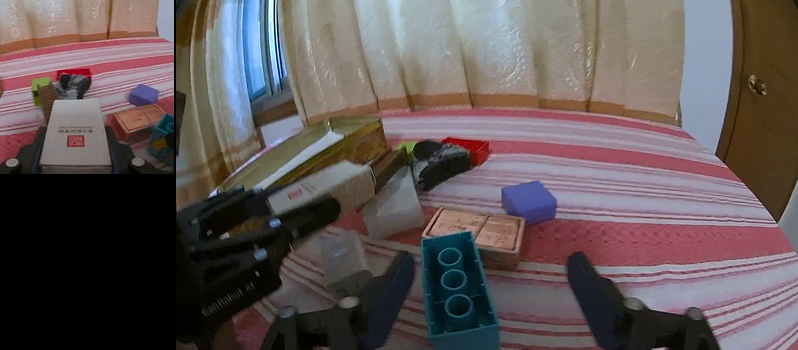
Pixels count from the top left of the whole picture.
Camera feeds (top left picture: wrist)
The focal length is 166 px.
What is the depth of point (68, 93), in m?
0.238
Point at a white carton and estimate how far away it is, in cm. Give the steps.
Location: (77, 142)
Opposite edges: (43, 145), (107, 142)
Size in the image = √((107 - 43)² + (145 - 142)²) = 64 px
Physical size ≈ 3.9 cm
Depth = focal length × physical size / size in the image = 166 × 3.9 / 64 = 10.1 cm
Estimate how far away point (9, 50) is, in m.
0.475
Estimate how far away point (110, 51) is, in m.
0.469
